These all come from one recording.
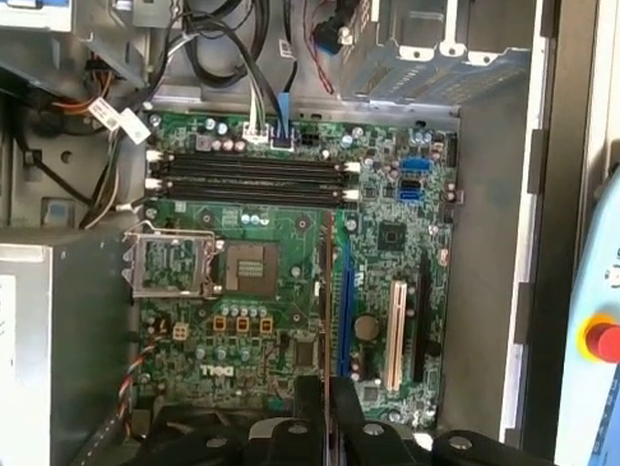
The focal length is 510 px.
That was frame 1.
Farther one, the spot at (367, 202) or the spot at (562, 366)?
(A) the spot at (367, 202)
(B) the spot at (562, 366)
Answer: (A)
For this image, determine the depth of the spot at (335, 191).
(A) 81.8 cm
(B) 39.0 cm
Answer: (B)
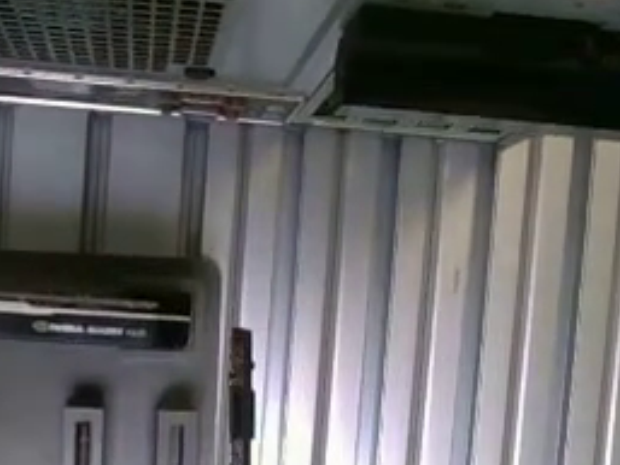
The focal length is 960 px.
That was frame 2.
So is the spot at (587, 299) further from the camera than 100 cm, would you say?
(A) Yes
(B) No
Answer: (B)
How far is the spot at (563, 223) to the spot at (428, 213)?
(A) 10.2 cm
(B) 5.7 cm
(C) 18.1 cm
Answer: (B)
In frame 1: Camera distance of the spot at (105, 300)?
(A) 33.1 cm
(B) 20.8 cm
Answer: (A)
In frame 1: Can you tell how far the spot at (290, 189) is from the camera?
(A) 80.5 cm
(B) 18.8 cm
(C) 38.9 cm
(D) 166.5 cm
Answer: (C)
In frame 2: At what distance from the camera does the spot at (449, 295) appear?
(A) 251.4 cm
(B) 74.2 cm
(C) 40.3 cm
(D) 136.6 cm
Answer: (C)
